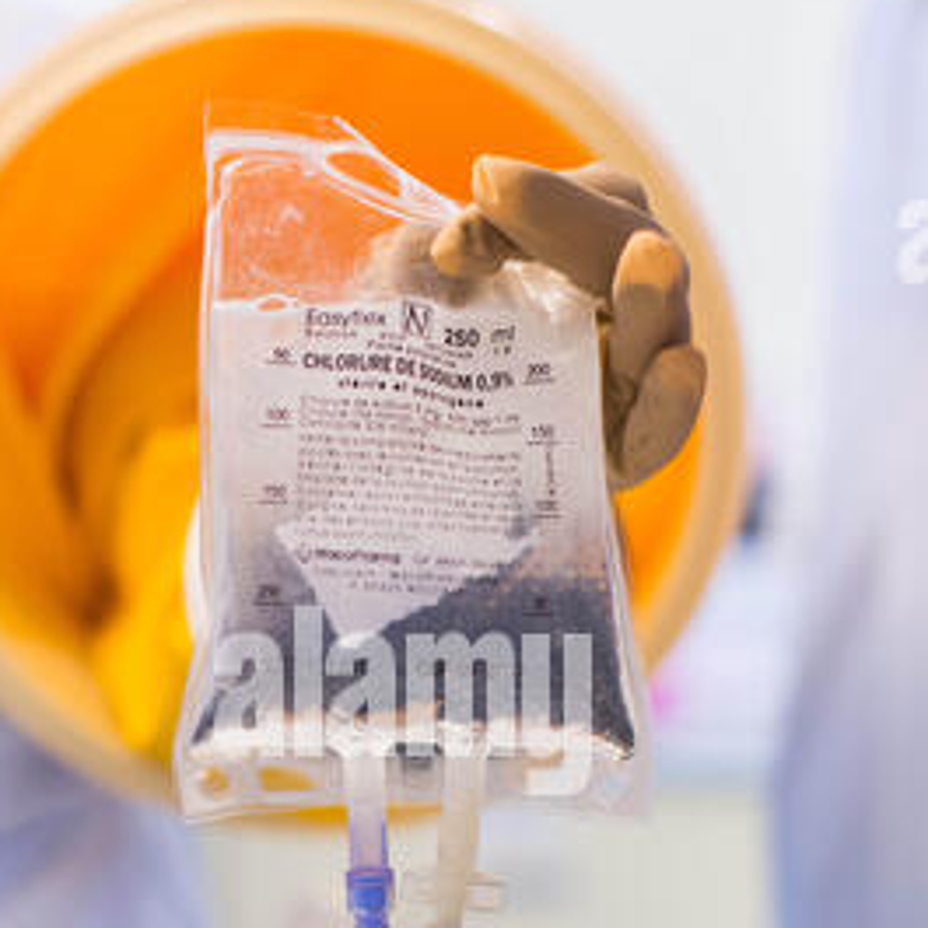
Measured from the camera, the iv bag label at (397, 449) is 0.63 meters away.
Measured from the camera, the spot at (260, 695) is 0.63 meters away.
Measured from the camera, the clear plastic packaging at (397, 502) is 0.63 meters away.
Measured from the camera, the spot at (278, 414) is 0.63 meters away.
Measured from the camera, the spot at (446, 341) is 0.64 meters away.
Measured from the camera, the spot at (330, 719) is 0.63 meters away.
